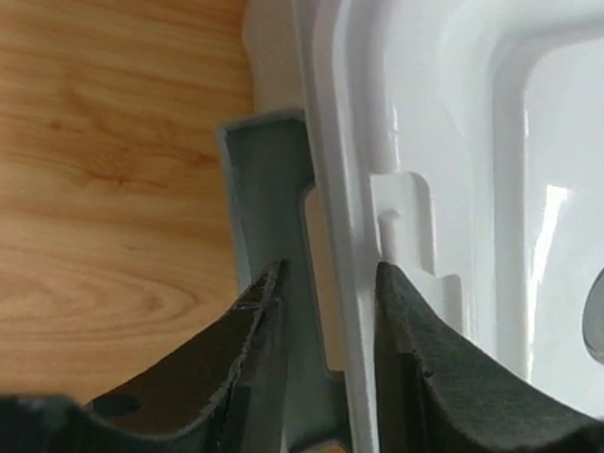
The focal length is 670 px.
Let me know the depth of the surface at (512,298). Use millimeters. 168 mm
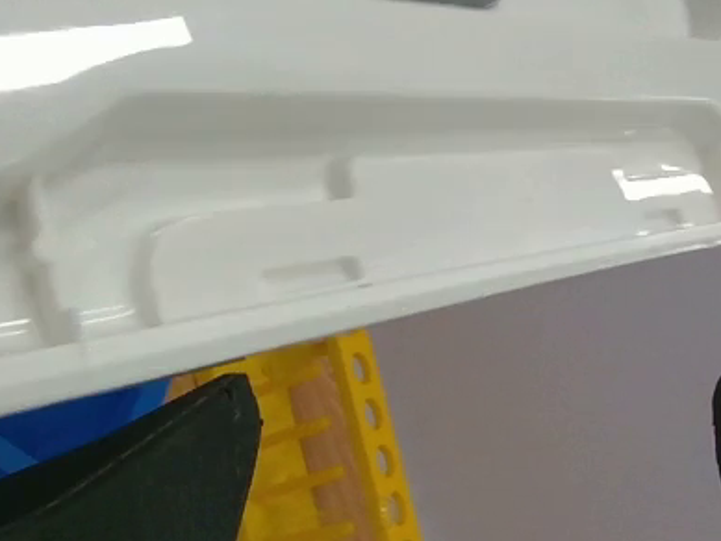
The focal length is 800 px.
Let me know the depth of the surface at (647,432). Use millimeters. 599 mm
